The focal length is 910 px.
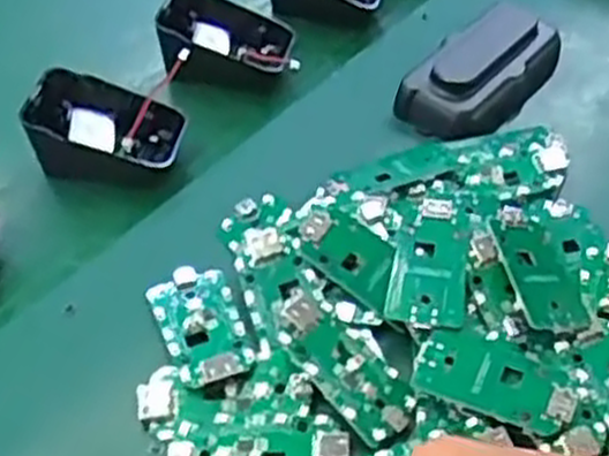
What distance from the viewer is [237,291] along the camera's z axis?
15.38 inches

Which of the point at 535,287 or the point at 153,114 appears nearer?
the point at 535,287

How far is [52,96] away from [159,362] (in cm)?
15.2

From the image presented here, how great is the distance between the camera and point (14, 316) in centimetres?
40.7

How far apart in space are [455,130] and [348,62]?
0.294 feet

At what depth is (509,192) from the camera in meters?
0.425

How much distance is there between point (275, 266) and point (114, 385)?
0.077 m

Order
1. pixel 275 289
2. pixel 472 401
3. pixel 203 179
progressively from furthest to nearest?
pixel 203 179, pixel 275 289, pixel 472 401

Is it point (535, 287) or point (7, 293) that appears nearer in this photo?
point (535, 287)

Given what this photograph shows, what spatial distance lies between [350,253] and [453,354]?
2.57 inches

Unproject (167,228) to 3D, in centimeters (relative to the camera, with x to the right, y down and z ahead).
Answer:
(-6.1, 0.0, 43.6)

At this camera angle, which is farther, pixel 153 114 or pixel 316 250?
pixel 153 114

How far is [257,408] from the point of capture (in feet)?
1.180

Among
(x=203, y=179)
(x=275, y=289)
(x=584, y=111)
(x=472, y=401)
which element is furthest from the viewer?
(x=584, y=111)

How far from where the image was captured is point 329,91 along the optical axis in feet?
1.632

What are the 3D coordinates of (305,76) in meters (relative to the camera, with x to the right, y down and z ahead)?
(0.001, -0.084, 0.502)

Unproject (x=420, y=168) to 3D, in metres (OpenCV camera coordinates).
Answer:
(0.056, -0.029, 0.433)

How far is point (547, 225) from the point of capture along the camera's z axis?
1.350 feet

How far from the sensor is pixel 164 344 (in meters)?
0.379

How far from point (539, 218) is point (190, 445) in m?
0.183

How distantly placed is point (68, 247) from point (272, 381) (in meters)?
0.133

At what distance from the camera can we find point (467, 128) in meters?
0.455

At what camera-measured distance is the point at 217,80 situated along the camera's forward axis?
496mm
